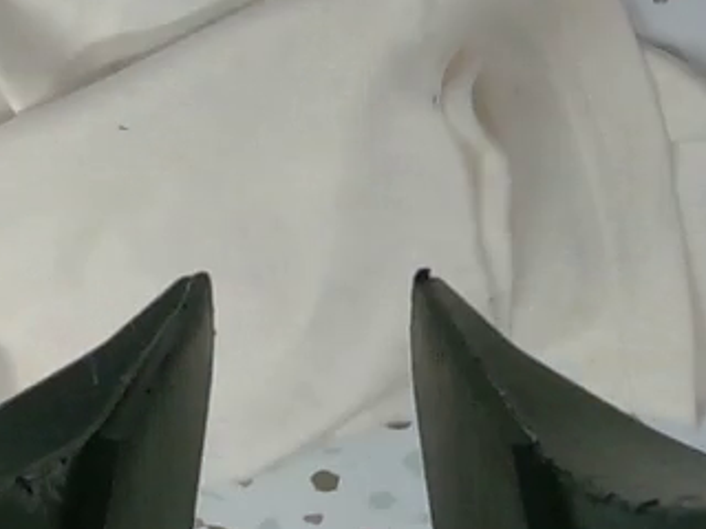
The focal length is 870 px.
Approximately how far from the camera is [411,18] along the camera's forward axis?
21.9cm

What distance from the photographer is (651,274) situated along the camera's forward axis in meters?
0.263

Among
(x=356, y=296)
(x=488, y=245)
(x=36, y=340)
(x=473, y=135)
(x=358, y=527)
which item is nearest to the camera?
(x=473, y=135)

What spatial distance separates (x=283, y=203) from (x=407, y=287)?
49 mm

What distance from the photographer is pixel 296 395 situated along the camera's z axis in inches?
13.10

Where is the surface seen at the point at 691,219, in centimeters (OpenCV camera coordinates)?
(9.5, -1.3, 24.7)

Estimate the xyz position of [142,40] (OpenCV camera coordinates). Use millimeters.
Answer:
(-59, -63, 237)

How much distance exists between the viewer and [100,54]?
24.2 cm

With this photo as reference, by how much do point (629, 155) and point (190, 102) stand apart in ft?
0.406

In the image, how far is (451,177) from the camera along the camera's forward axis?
0.251 meters

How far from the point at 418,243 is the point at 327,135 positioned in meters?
0.047

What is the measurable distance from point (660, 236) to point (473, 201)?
54 mm

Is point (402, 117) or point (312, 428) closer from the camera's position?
point (402, 117)

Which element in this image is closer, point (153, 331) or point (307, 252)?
point (153, 331)

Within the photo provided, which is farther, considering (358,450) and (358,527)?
(358,527)

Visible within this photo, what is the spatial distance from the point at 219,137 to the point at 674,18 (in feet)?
0.421

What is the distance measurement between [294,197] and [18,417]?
0.185m

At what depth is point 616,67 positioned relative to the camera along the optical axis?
21.8 cm

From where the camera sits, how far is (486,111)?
234 mm

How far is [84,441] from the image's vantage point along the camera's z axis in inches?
3.06

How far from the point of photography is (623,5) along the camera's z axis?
20.7 cm

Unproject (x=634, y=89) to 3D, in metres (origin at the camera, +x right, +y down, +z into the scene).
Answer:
(0.072, -0.045, 0.222)

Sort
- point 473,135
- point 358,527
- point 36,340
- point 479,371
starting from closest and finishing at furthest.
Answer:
point 479,371 → point 473,135 → point 36,340 → point 358,527
